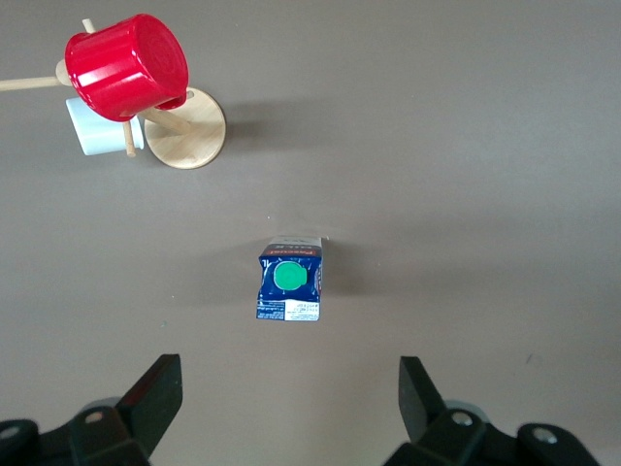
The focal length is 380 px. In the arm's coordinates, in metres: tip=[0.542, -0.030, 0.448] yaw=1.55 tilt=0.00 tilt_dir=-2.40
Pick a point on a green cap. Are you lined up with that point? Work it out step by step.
Green cap: at (289, 274)
Where the gripper would land: (305, 273)
Gap right in the image ≈ -0.018 m
Gap up in the image ≈ -0.001 m
Image right, in the arm's axes = (cos(yaw), sin(yaw)) = (cos(1.55), sin(1.55)) = (0.021, 1.000)
Image up, in the arm's axes = (-sin(yaw), cos(yaw)) = (-1.000, 0.021)
Move = gap right × image right + gap up × image up = -0.018 × (0.021, 1.000) + (-0.001) × (-1.000, 0.021) = (0.001, -0.018) m
Target = tip + move = (0.542, -0.030) + (0.001, -0.018) = (0.543, -0.048) m
Length of the move = √(0.001² + (-0.018)²) = 0.018 m
Lined up (within 0.02 m)? 0.018 < 0.02, so yes
